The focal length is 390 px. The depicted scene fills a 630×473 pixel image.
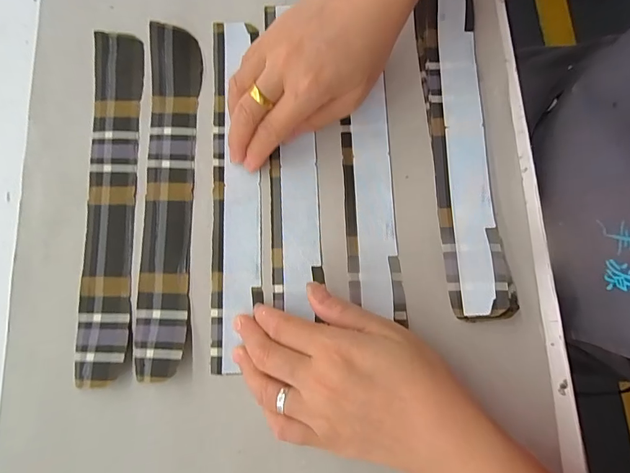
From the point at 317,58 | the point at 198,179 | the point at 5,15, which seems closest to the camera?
the point at 317,58

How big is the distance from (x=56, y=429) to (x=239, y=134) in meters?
0.233

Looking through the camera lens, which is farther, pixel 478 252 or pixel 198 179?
pixel 198 179

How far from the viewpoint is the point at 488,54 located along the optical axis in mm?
291

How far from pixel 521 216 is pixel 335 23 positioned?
176 millimetres

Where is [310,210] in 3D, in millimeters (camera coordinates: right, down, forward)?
(-3, -19, 280)

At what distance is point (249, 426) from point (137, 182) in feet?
0.624

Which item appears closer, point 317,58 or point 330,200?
point 317,58

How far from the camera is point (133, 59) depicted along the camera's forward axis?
0.994ft

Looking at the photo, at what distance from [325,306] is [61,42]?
301mm

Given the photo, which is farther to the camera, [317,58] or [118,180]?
[118,180]

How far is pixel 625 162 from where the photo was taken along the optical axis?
8.20 inches

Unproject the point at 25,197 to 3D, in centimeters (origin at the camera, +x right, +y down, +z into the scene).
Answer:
(-21.5, -2.9, 28.7)

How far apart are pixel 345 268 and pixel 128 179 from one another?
0.174m

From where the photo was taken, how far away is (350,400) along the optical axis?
201mm

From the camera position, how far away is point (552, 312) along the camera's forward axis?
25.3cm

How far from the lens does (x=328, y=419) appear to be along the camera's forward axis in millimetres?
210

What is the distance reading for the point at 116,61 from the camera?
0.993 ft

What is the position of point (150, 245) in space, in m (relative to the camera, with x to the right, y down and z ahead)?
(-0.118, 0.006, 0.279)

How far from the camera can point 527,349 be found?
25.0 cm

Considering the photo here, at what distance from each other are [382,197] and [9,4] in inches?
13.52

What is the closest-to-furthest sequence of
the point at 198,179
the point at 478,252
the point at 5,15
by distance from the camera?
the point at 478,252, the point at 198,179, the point at 5,15

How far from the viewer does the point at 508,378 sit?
251 mm
